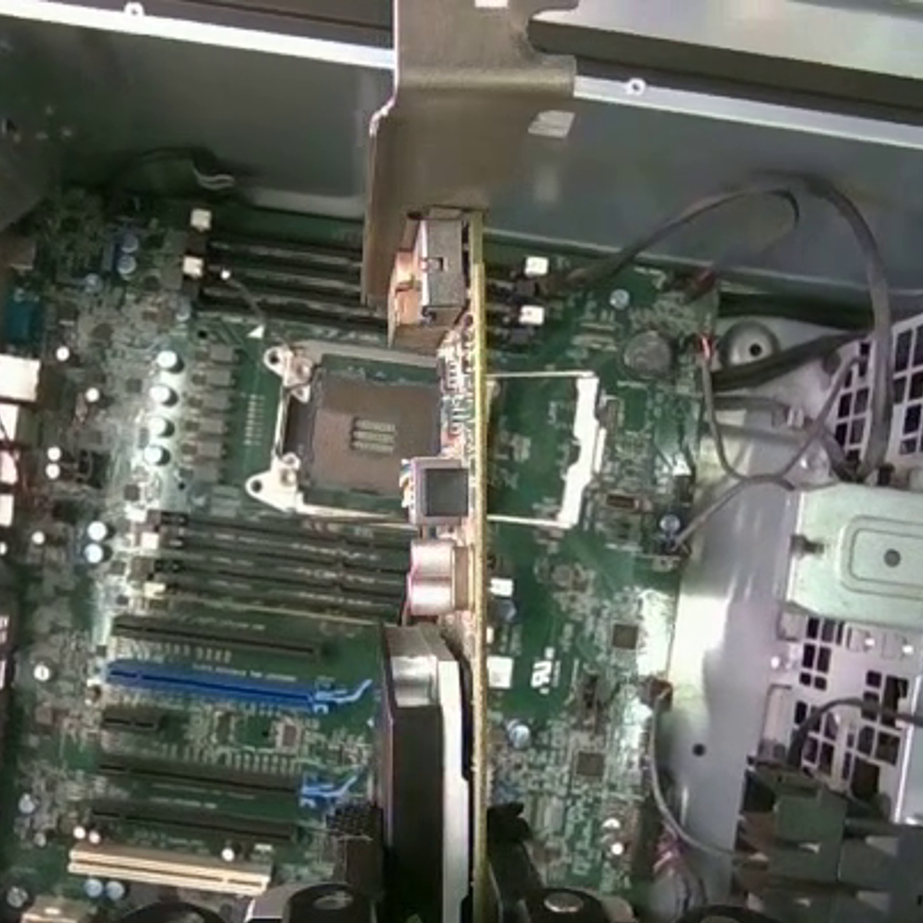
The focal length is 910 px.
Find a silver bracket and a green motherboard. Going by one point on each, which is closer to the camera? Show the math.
Silver bracket: pixel (882, 556), depth ~ 32.1 cm
Green motherboard: pixel (210, 540), depth ~ 39.2 cm
Depths: 32.1 < 39.2
Closer to the camera: silver bracket
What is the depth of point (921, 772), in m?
0.325
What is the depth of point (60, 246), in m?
0.389
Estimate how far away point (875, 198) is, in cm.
30.2
